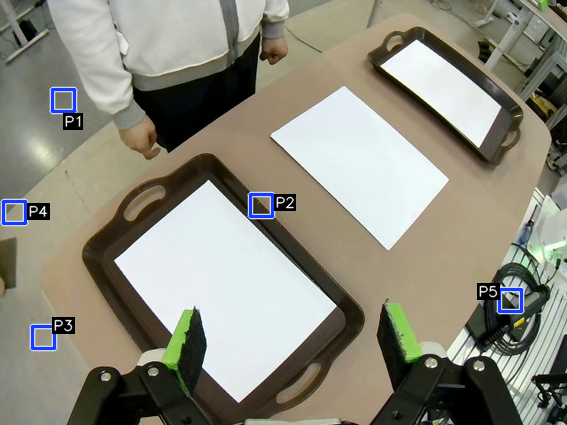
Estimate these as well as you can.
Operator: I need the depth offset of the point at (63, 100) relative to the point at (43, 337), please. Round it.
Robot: The depth of the point at (63, 100) minus the depth of the point at (43, 337) comes out to 49 cm.
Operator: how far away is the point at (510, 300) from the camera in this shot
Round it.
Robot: The depth at the point at (510, 300) is 63 cm.
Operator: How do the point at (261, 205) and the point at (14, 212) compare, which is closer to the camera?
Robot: Between the point at (261, 205) and the point at (14, 212), the lens is nearest to the point at (261, 205).
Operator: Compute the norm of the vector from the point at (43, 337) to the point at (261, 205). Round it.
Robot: Measured point to point, the point at (43, 337) and the point at (261, 205) are 146 cm apart.
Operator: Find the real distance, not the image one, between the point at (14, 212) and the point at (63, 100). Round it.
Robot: The actual distance between the point at (14, 212) and the point at (63, 100) is close to 80 cm.
